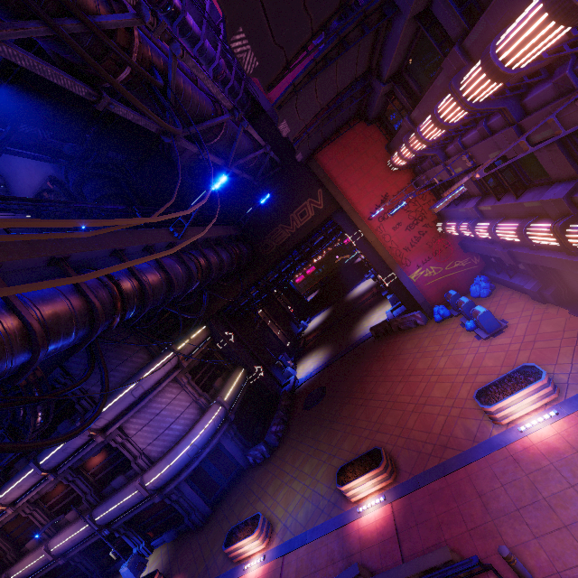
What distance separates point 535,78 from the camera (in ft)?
20.5

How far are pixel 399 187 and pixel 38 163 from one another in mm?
30171

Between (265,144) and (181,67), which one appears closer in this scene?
(181,67)

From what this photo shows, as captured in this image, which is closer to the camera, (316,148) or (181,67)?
(181,67)

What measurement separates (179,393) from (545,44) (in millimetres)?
20595

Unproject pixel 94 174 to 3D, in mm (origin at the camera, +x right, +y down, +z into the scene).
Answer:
(-14037, -8240, 20844)

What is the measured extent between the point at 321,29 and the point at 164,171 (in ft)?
58.4

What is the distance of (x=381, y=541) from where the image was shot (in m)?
9.21

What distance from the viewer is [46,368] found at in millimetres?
15805

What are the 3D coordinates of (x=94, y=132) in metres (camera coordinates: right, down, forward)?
(-9.06, -7.29, 13.45)

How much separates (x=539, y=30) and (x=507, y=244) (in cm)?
972

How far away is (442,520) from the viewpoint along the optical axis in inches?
334

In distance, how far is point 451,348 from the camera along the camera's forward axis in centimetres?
1473

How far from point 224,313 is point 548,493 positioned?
23.0 metres

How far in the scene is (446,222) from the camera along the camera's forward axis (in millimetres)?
15734

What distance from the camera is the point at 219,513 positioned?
16906 millimetres

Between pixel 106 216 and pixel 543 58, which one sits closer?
pixel 543 58

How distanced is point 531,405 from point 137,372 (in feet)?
59.4

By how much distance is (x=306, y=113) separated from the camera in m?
11.2

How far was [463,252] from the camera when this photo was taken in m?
17.4

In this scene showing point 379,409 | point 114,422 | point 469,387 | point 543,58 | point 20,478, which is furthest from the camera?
point 20,478

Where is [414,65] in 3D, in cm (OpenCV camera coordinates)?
(456, -816, 1055)

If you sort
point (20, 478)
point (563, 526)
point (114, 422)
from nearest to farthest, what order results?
1. point (563, 526)
2. point (114, 422)
3. point (20, 478)
